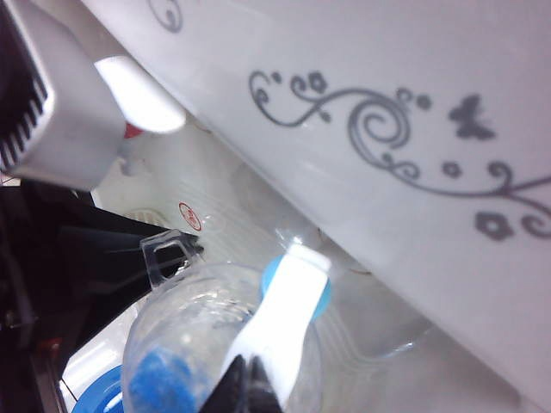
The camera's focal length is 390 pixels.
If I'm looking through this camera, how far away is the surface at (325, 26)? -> 0.070 meters.
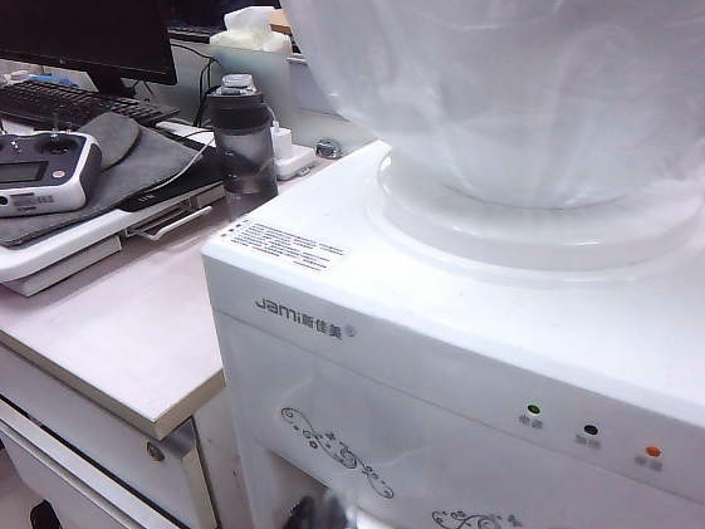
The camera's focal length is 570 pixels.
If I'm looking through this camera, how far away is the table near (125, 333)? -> 0.610 meters.
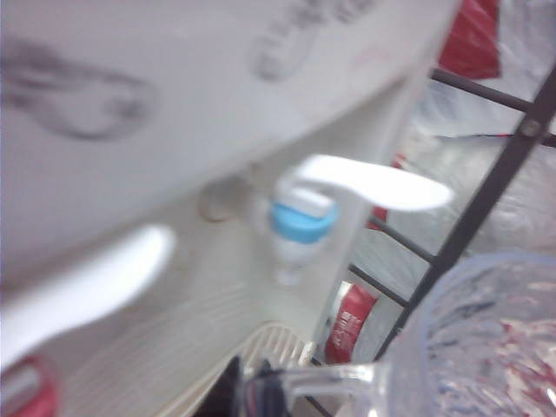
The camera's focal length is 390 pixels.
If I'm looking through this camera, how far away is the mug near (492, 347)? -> 0.126 meters.
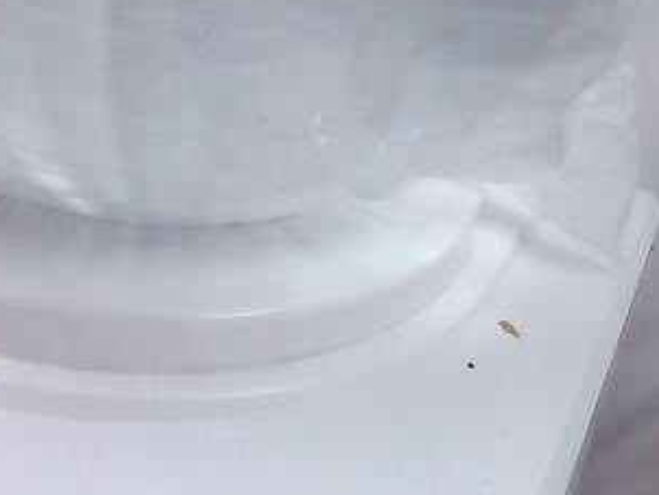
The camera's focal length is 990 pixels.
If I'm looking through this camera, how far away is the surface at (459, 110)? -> 0.210 meters.
